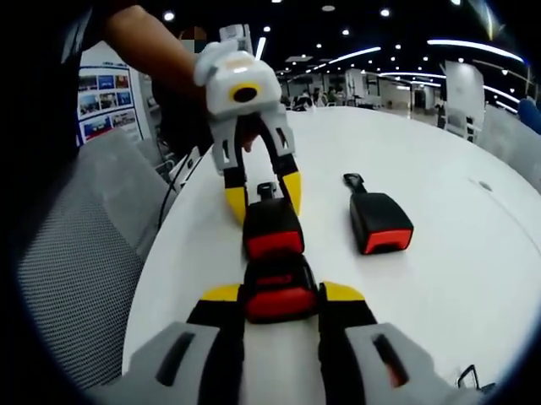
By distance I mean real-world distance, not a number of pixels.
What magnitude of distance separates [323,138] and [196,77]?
40.1 cm

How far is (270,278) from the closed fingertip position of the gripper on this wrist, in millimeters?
23

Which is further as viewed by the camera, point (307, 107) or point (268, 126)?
point (307, 107)

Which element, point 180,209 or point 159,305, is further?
point 180,209

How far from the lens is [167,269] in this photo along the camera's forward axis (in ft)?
0.52

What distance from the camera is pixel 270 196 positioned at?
9.24 inches

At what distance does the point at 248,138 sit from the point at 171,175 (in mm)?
474

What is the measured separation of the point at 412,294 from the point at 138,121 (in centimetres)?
266.0

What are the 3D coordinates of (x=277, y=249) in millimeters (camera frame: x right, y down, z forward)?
(0, 33, 136)

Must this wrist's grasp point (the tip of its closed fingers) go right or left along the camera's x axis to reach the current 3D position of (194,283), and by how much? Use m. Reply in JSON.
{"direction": "left", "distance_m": 0.080}

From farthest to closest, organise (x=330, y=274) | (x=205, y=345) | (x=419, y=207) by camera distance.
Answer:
(x=419, y=207), (x=330, y=274), (x=205, y=345)

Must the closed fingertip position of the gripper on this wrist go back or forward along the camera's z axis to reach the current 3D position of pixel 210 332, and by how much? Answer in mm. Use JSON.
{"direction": "back", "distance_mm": 72}

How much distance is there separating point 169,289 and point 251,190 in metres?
0.18

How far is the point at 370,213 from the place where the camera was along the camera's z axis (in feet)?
0.47

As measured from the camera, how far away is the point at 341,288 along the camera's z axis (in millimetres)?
97

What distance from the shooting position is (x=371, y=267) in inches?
5.12

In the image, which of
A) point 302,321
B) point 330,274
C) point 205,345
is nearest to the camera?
point 205,345

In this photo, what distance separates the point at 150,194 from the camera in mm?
254

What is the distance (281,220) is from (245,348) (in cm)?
10.7

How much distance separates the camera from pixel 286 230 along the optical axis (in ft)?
0.45

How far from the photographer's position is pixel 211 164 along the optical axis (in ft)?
1.37

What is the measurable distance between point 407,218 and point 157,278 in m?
0.25

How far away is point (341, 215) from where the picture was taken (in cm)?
19.2

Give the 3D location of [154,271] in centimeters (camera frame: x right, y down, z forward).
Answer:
(-13.8, 7.2, 15.5)

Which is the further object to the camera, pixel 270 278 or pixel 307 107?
pixel 307 107

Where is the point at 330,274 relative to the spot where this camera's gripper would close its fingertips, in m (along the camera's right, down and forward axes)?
(0.039, -0.007, 0.008)

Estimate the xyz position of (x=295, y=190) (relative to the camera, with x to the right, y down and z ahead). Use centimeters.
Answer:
(1.9, -1.8, 19.1)
